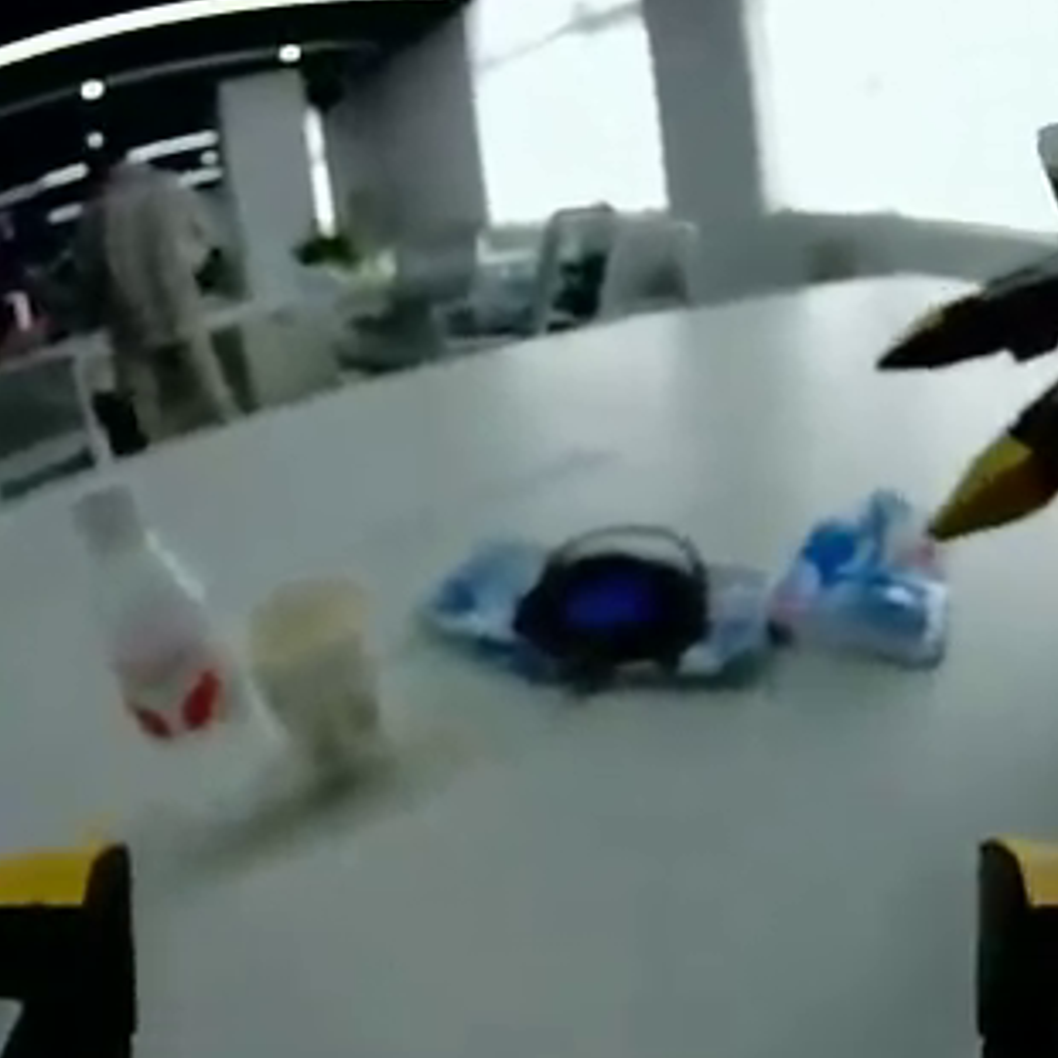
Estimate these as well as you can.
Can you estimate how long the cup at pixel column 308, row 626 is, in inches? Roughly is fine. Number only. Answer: 4
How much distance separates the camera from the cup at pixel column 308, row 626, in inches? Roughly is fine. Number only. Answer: 13
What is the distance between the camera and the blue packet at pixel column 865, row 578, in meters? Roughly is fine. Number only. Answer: 0.39
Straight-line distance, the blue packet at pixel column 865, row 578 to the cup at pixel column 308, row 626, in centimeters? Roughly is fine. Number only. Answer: 30
